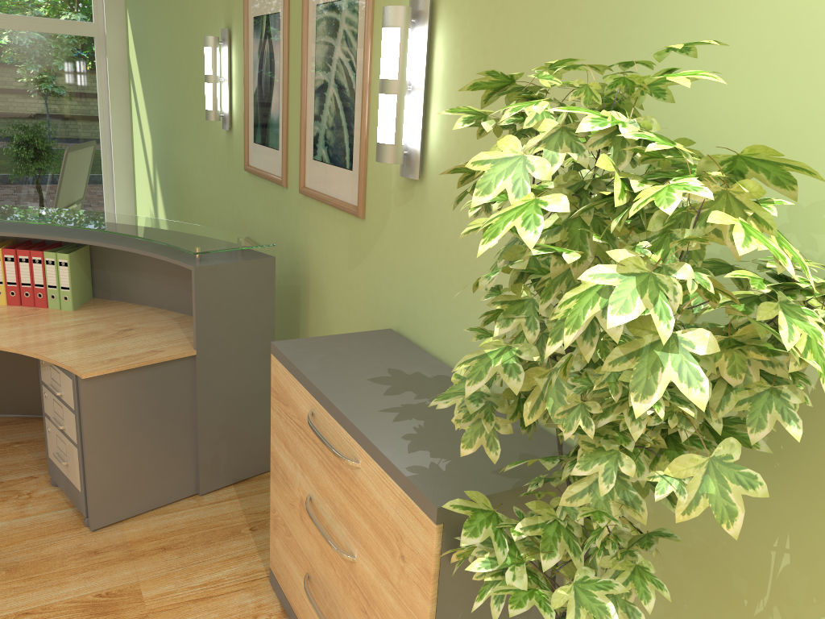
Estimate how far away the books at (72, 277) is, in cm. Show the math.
Edges: (72, 245), (77, 308)
True size ≈ 31.4 cm
Size in pixels = √((77 − 72)² + (308 − 245)²) = 63 px
Focal length ≈ 710 px
Distance from the camera = focal length × true size / size in pixels = 710 × 31.4 / 63 = 353.9 cm
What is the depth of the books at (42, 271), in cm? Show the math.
Edges: (51, 243), (36, 307)
True size ≈ 32.5 cm
Size in pixels = √((51 − 36)² + (307 − 243)²) = 66 px
Distance from the camera = focal length × true size / size in pixels = 710 × 32.5 / 66 = 349.6 cm
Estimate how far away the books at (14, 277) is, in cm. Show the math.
Edges: (18, 242), (8, 305)
True size ≈ 31.8 cm
Size in pixels = √((18 − 8)² + (305 − 242)²) = 64 px
Distance from the camera = focal length × true size / size in pixels = 710 × 31.8 / 64 = 352.8 cm
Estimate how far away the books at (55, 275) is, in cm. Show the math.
Edges: (65, 244), (50, 308)
True size ≈ 32.6 cm
Size in pixels = √((65 − 50)² + (308 − 244)²) = 66 px
Distance from the camera = focal length × true size / size in pixels = 710 × 32.6 / 66 = 350.7 cm
